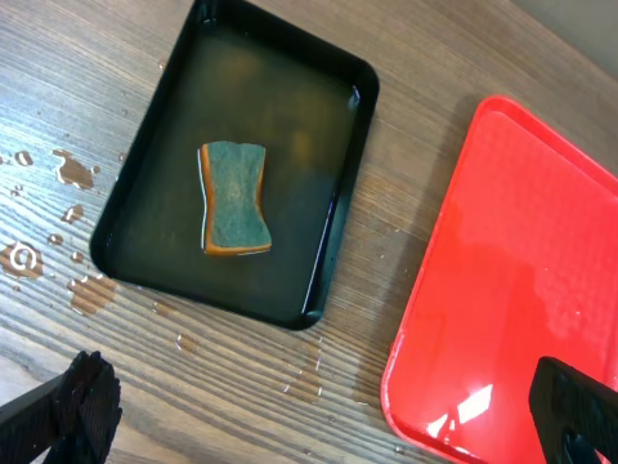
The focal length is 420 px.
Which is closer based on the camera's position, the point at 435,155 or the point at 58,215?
the point at 58,215

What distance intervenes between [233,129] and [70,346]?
0.223 meters

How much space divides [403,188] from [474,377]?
209 millimetres

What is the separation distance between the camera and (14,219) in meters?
0.323

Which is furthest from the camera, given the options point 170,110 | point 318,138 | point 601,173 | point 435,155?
point 601,173

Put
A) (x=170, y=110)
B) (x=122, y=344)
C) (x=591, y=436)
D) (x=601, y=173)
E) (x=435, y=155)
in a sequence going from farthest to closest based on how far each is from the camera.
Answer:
(x=601, y=173), (x=435, y=155), (x=170, y=110), (x=122, y=344), (x=591, y=436)

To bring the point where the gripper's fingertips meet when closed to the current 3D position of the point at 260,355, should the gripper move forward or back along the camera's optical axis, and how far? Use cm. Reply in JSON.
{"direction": "forward", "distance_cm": 26.9}

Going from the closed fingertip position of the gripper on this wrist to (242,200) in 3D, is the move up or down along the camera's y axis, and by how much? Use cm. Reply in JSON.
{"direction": "up", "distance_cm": 6.0}

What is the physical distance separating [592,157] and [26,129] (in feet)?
2.114

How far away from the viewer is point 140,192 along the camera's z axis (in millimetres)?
351

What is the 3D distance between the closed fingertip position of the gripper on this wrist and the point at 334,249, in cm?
27.9

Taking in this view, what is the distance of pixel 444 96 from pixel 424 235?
0.172 metres

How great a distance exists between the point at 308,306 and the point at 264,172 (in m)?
0.129

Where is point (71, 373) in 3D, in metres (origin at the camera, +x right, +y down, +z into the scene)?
(-0.048, 0.028, 0.085)

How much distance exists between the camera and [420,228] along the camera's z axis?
0.439 meters

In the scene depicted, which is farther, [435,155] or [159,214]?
[435,155]

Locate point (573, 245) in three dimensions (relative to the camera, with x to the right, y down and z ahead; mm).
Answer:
(328, 17, 504)

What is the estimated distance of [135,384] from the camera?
33.0 centimetres

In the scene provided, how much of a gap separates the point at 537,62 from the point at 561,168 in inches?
5.85

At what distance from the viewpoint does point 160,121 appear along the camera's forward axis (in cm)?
36.8

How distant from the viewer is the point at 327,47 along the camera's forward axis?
39.6 cm

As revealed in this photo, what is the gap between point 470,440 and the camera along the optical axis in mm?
412

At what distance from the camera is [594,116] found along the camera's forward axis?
0.564 m

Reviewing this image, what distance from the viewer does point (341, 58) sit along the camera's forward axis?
0.403 meters

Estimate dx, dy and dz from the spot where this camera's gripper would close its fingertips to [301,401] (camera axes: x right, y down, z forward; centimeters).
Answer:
(-0.8, 11.5, 27.3)

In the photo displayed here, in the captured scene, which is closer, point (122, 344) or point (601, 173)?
point (122, 344)

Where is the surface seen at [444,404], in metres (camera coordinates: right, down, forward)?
(0.135, 0.171, 0.409)
